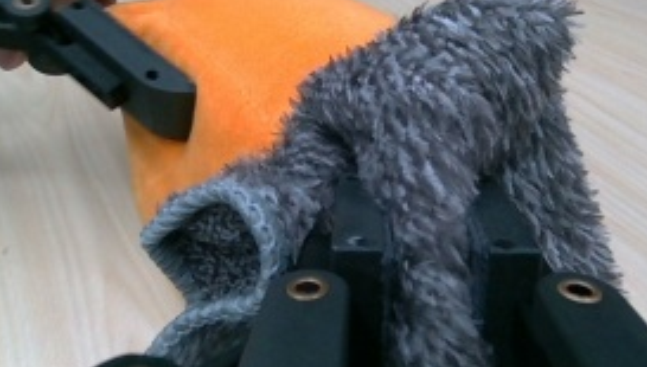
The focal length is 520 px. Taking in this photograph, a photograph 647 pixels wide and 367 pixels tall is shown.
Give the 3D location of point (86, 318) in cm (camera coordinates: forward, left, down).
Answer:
(23.1, 10.1, 5.8)

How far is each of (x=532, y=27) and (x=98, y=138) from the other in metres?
0.298

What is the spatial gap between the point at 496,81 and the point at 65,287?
0.227 m

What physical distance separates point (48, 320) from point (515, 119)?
0.221 metres

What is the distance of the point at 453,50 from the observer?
83mm

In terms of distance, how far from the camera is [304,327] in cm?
6.1

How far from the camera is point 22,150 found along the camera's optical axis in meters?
0.321

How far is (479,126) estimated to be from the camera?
0.268ft

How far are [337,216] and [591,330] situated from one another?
0.037 m

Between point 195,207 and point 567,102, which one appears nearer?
point 195,207

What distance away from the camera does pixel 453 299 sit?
7.2 cm

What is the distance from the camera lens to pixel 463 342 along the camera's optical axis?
7.1cm

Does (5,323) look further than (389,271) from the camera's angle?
Yes

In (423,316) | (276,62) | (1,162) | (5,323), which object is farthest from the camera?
(1,162)

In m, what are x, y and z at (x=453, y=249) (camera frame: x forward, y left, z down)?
(0.075, -0.019, 0.010)

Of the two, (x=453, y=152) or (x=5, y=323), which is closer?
(x=453, y=152)

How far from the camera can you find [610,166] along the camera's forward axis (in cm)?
27.8

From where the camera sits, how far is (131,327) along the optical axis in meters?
0.226

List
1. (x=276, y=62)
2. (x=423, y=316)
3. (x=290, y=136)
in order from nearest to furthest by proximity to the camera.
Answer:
(x=423, y=316)
(x=290, y=136)
(x=276, y=62)

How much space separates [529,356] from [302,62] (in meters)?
0.074

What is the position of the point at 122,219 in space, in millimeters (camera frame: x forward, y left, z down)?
(274, 103, 18)

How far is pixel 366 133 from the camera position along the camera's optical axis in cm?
8.3

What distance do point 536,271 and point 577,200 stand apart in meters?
0.029
